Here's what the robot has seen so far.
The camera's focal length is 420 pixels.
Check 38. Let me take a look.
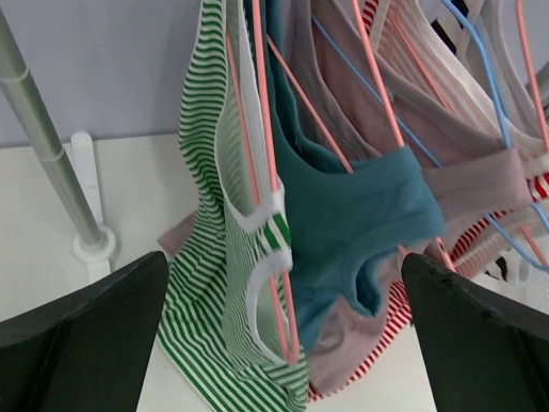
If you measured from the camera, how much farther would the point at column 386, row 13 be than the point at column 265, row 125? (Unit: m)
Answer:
Around 0.166 meters.
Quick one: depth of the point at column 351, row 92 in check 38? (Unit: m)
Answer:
Around 0.408 meters.
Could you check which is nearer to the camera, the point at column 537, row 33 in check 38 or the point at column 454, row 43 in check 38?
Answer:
The point at column 454, row 43 in check 38.
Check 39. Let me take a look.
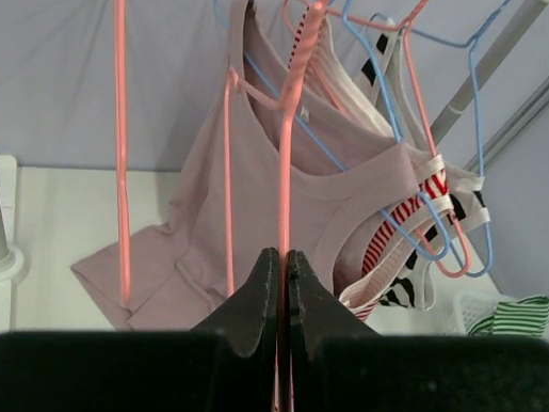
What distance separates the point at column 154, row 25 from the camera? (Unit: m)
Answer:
Around 0.529 meters.
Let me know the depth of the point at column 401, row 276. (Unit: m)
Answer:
Around 0.463 meters.
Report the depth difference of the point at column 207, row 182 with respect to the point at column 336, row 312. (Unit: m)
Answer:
Around 0.499 meters.
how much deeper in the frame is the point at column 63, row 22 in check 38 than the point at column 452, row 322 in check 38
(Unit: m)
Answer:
Around 0.368 meters.
